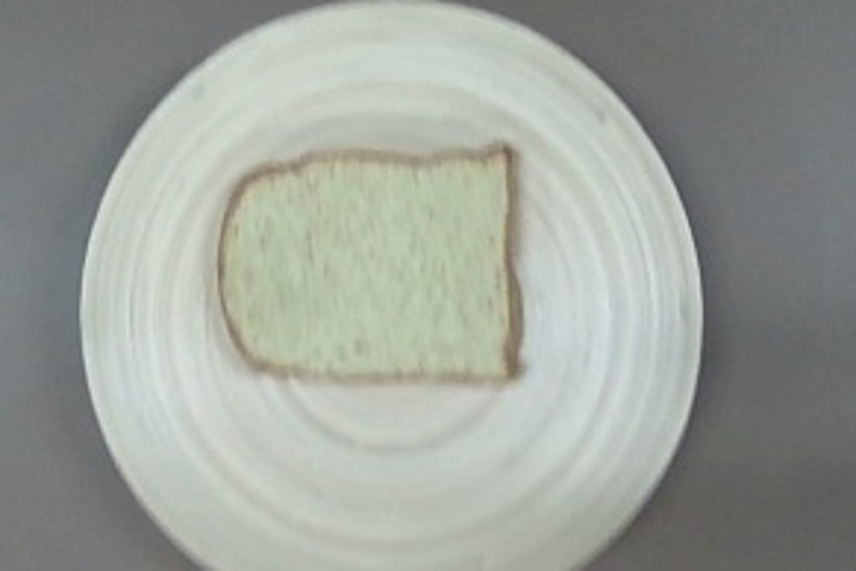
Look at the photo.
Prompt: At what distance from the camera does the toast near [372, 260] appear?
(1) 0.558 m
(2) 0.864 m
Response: (1) 0.558 m

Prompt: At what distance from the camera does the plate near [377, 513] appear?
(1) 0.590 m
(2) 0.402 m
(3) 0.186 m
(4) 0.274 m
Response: (1) 0.590 m

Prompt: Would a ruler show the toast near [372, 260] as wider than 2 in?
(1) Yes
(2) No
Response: (1) Yes

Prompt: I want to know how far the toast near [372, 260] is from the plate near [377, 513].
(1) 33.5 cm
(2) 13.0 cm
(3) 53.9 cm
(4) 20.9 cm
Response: (2) 13.0 cm

